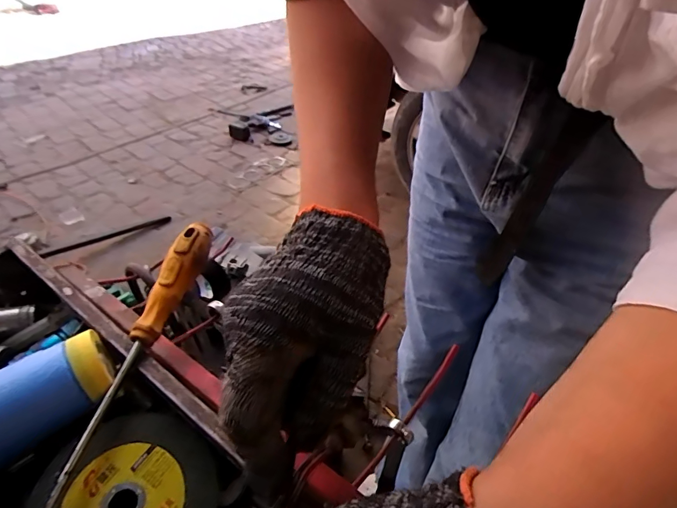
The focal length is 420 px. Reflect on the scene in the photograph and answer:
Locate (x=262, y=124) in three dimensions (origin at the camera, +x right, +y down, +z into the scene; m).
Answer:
(-0.441, -0.758, 2.461)

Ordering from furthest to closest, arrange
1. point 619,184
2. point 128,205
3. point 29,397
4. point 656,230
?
1. point 128,205
2. point 619,184
3. point 29,397
4. point 656,230

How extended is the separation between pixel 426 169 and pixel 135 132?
8.424 ft

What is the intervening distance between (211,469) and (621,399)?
231mm

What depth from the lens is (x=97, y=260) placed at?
1.51 m

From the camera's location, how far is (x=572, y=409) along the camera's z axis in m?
0.16

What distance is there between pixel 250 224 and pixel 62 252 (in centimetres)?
67.6

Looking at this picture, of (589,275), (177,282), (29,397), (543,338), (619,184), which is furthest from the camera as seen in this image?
(543,338)

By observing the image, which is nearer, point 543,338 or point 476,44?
point 476,44

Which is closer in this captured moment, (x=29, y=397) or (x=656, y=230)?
(x=656, y=230)

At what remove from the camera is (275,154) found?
2.17 meters

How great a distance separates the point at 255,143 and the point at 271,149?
14.0 cm

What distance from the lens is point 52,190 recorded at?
195.5 cm

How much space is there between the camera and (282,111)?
2.64 m

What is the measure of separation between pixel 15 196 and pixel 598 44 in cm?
229.7

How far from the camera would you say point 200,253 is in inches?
13.41

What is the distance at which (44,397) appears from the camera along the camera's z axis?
26.7 centimetres

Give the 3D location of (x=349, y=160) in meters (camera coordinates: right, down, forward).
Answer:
(0.007, -0.058, 0.260)

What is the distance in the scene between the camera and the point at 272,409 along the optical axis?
19.7 centimetres

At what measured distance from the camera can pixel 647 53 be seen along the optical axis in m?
0.17

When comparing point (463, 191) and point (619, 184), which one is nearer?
point (619, 184)

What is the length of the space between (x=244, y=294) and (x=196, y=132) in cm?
255.3

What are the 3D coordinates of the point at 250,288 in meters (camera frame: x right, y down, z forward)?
(-0.045, 0.017, 0.214)
